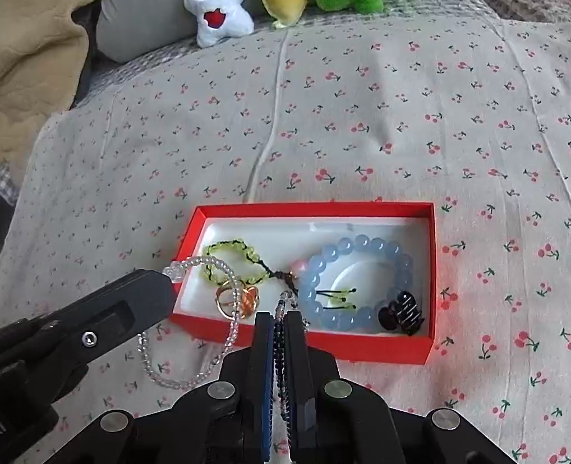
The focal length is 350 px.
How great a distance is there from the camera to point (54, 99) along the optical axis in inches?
26.02

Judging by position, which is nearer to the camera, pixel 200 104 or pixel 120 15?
pixel 200 104

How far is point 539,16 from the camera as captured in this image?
14.81 inches

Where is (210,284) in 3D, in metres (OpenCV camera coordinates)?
(-0.055, 0.038, 0.247)

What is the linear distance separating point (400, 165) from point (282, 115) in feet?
0.52

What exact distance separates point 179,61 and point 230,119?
0.19 m

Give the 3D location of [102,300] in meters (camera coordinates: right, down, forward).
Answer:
(-0.062, 0.023, 0.104)

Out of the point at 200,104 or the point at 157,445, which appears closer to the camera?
the point at 157,445

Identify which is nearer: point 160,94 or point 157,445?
point 157,445

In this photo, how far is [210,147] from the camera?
1.314ft

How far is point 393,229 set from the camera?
223 millimetres

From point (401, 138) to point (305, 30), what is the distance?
25.3 centimetres

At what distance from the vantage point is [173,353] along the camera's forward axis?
0.26 m

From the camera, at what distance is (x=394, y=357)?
199 millimetres

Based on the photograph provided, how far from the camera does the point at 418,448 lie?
63 mm

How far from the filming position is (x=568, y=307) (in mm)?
181

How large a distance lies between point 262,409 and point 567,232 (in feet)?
0.88

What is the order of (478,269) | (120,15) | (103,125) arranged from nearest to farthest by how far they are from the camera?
(478,269), (103,125), (120,15)

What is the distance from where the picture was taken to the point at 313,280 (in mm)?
221

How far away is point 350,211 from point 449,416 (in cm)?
17.8

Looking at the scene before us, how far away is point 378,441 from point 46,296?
0.42 m

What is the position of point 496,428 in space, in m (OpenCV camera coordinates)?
(0.130, 0.120, 0.158)

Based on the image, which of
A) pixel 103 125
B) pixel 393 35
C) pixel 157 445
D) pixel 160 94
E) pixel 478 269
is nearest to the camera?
pixel 157 445
